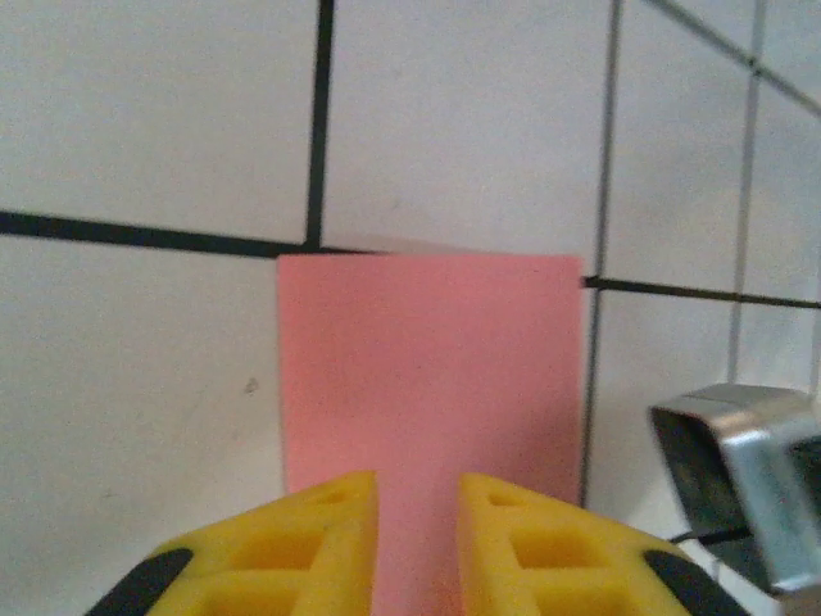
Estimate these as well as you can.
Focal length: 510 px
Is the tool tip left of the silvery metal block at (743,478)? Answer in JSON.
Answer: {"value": true}
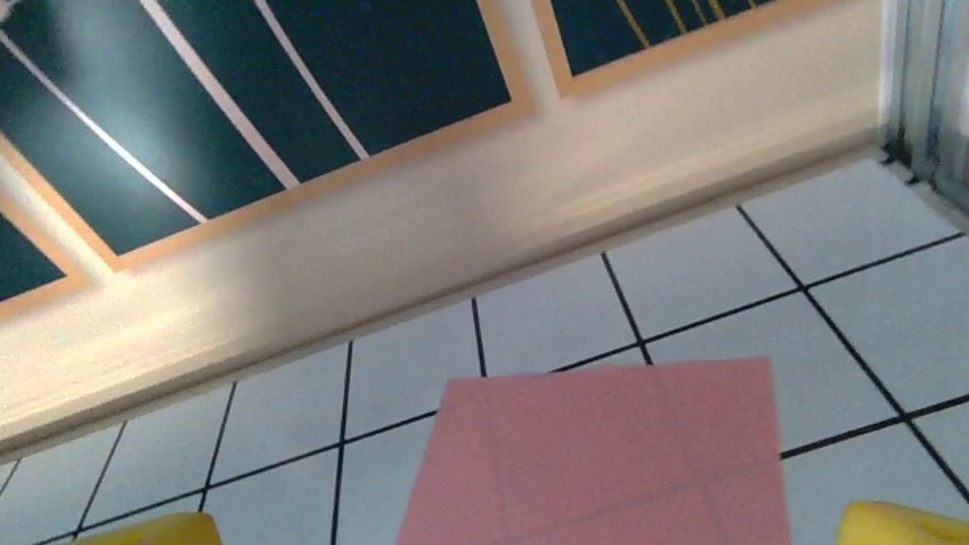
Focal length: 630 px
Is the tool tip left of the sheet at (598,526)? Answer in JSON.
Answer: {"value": true}
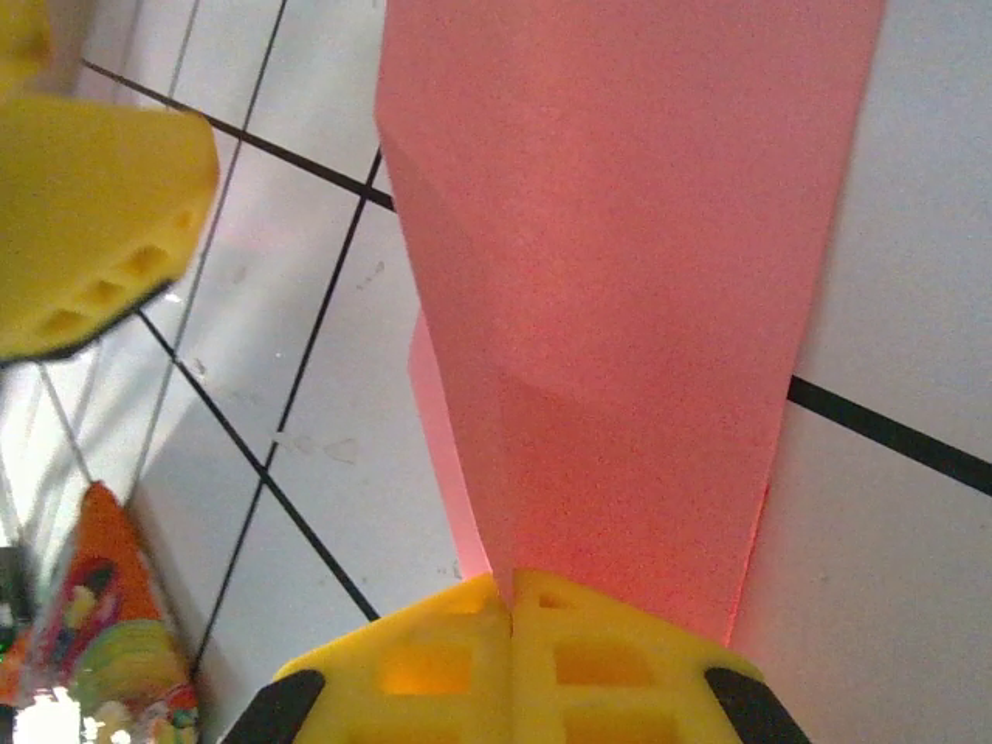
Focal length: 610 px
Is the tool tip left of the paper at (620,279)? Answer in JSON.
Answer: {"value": true}
